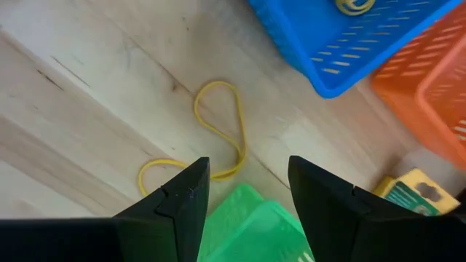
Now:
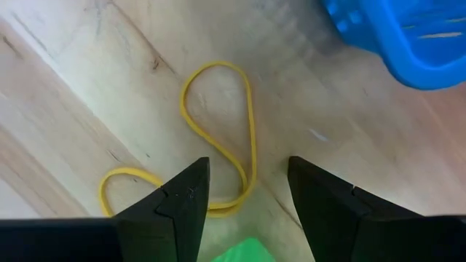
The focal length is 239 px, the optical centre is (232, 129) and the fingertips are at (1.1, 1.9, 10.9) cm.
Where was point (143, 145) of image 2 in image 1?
[168, 142]
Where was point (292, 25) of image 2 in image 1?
[253, 51]
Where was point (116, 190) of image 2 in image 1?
[149, 177]
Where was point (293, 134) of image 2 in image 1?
[266, 120]
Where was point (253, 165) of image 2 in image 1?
[245, 144]
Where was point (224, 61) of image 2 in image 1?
[219, 80]
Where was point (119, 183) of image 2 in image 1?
[151, 172]
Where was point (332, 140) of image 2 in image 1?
[288, 121]
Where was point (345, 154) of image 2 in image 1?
[295, 128]
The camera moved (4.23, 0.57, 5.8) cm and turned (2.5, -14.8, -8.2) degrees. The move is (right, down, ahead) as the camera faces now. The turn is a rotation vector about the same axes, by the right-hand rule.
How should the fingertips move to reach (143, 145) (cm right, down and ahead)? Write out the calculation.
Same point in image 1: (168, 142)
Lens distortion: small
With the camera's turn undone = (168, 142) rotated by (-2.5, 14.8, 8.2) degrees = (229, 147)
Disparity in x = 229 − 143 = 86 px
Pixels from centre = 229 − 232 = -3 px
Depth = (focal length × move right − pixels from centre × move ahead) / disparity = (239 × 4.23 − (-3) × 5.8) / 86 = (1010.97 − (-17.4)) / 86 = 1028.37 / 86 = 12.0 cm
Right of the camera = (x − centre x) × depth / focal length = (143 − 232) × 12.0 / 239 = -4.5 cm
Down from the camera = (y − centre y) × depth / focal length = (145 − 129) × 12.0 / 239 = 0.8 cm
Offset = (right, down, depth) − fingertips = (-4.5, 0.8, 12.0) − (1.1, 1.9, 10.9) = (-5.6, -1.1, 1.1) cm
Between the fingers? no
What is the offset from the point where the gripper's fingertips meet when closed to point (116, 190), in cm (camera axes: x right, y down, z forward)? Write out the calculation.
Same point in image 1: (149, 177)
Lens distortion: small
With the camera's turn undone = (149, 177) rotated by (-2.5, 14.8, 8.2) degrees = (207, 177)
Disparity in x = 207 − 116 = 91 px
Pixels from centre = 207 − 232 = -25 px
Depth = (focal length × move right − pixels from centre × move ahead) / disparity = (239 × 4.23 − (-25) × 5.8) / 91 = (1010.97 − (-145)) / 91 = 1155.97 / 91 = 12.7 cm
Right of the camera = (x − centre x) × depth / focal length = (116 − 232) × 12.7 / 239 = -6.2 cm
Down from the camera = (y − centre y) × depth / focal length = (190 − 129) × 12.7 / 239 = 3.2 cm
Offset = (right, down, depth) − fingertips = (-6.2, 3.2, 12.7) − (1.1, 1.9, 10.9) = (-7.3, 1.3, 1.8) cm
Between the fingers? no
